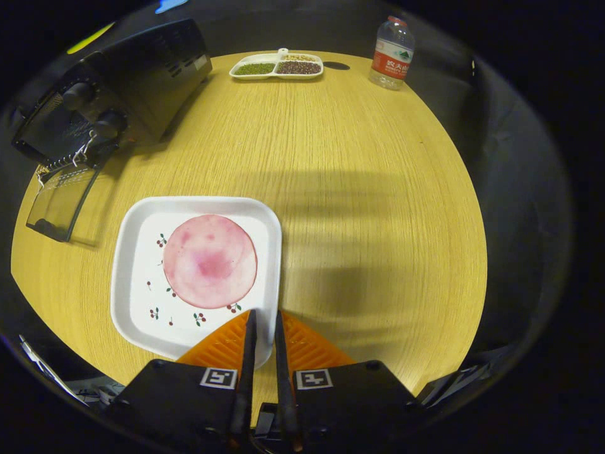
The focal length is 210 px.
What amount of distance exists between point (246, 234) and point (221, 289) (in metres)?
0.056

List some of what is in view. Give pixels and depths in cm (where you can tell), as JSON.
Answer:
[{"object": "food", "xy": [210, 260], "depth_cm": 15.6}, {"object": "toaster oven", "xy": [127, 88]}, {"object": "water bottle", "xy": [392, 53]}, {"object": "white plate", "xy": [133, 284], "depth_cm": 14.6}, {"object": "table", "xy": [354, 189], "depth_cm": 18.6}]

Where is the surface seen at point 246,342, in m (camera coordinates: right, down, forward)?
(-0.030, 0.077, 0.098)

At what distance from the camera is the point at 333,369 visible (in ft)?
0.229

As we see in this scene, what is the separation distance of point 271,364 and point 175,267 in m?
0.128

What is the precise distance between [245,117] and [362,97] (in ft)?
0.582

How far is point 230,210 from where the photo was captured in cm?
16.8

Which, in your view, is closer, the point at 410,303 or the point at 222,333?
the point at 222,333

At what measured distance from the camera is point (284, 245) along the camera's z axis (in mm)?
167

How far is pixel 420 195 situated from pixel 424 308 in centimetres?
12.7

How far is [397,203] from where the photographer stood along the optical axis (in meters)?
0.184

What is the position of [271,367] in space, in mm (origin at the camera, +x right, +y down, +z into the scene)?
(-20, 134, 133)

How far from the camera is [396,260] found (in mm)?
167

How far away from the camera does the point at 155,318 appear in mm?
138

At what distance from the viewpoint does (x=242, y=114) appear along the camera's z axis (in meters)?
0.218

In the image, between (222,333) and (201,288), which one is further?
(201,288)

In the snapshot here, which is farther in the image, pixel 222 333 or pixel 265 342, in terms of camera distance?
pixel 265 342

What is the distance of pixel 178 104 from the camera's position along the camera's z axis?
0.189 m
